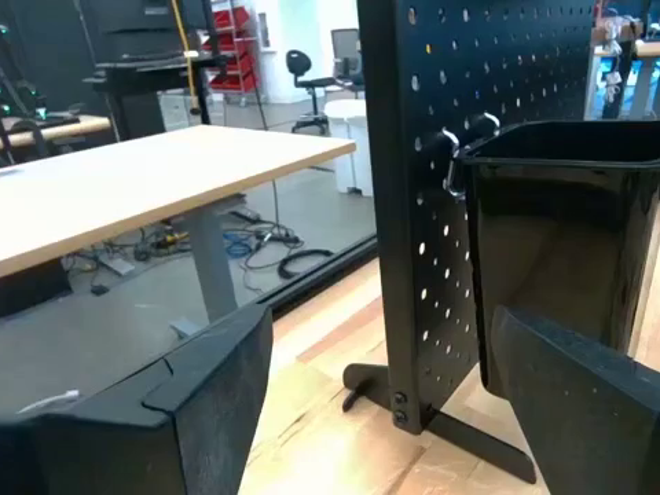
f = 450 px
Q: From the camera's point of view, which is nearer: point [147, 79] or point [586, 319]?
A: Point [586, 319].
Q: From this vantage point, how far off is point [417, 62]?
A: 18.7 centimetres.
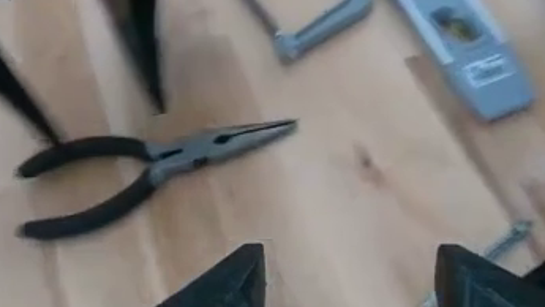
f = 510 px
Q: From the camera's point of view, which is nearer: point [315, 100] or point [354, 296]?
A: Point [354, 296].
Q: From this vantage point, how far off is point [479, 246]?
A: 24.6 centimetres.
